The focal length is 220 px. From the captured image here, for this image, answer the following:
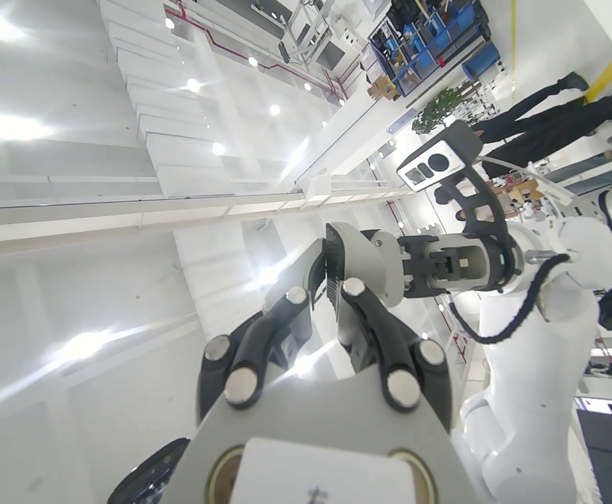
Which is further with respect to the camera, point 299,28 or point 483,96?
point 483,96

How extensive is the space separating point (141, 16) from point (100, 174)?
10.417 ft

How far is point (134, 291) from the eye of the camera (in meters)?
3.76

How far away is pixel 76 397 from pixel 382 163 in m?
8.33

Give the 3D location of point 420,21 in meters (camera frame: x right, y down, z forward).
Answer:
(1.510, -3.395, 3.362)

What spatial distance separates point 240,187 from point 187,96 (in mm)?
2009

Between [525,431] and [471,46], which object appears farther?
[471,46]

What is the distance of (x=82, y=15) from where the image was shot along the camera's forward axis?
11.627 ft

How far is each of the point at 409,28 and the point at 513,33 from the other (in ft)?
5.08

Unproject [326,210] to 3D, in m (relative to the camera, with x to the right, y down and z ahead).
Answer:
(0.074, -0.769, 6.566)

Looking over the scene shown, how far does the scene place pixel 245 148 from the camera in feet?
16.35

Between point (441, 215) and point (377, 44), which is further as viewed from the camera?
point (441, 215)

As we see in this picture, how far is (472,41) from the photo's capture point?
365.0 cm

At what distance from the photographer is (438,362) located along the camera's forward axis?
65 millimetres

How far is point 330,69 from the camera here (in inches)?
239.56

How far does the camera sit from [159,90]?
13.176 feet

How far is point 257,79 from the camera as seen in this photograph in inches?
224.67

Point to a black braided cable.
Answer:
(521, 310)
